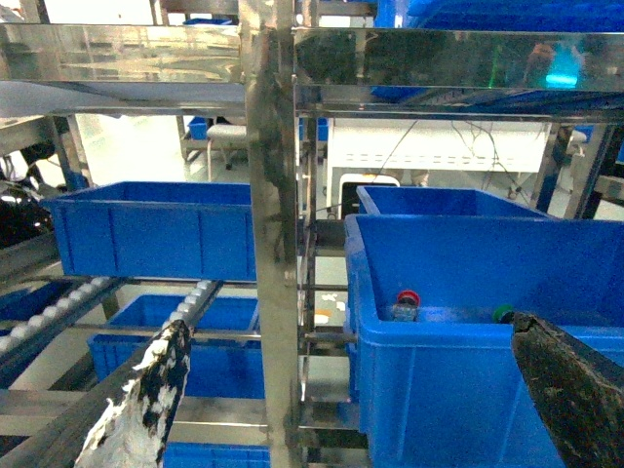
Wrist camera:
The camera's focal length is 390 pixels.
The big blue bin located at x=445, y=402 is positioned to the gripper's right.
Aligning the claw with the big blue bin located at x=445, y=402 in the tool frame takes 0.109 meters right and 0.246 meters down.
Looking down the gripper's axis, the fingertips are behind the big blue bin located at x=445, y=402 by 0.164 meters.
